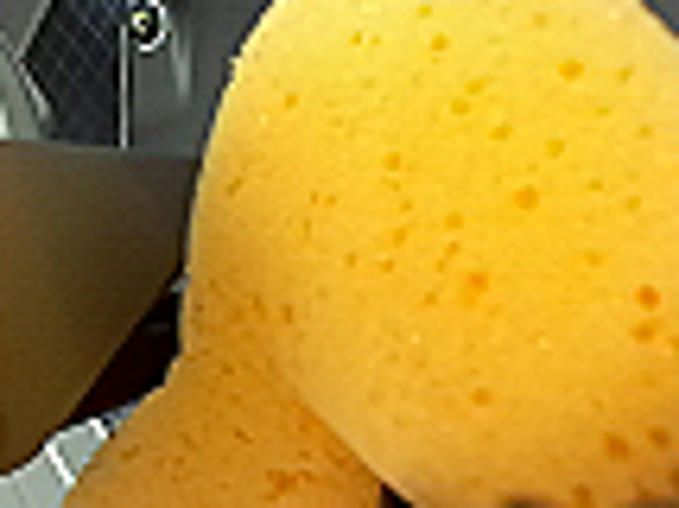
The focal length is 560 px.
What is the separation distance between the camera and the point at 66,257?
0.128 m

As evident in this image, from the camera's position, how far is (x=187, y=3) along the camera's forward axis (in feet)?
1.875

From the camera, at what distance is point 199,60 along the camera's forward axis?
56.4 centimetres

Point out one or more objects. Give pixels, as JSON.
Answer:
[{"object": "orange sponge", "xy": [498, 244]}]

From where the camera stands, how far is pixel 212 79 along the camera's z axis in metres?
0.556

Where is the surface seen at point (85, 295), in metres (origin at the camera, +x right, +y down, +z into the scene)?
(-0.061, 0.010, 0.133)

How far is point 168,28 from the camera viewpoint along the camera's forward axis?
57.4 cm

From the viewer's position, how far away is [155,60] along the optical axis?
590 millimetres

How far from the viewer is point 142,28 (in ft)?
1.889

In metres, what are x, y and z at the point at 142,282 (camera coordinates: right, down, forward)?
(-0.054, 0.008, 0.153)

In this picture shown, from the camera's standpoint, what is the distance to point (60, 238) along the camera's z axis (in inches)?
4.97
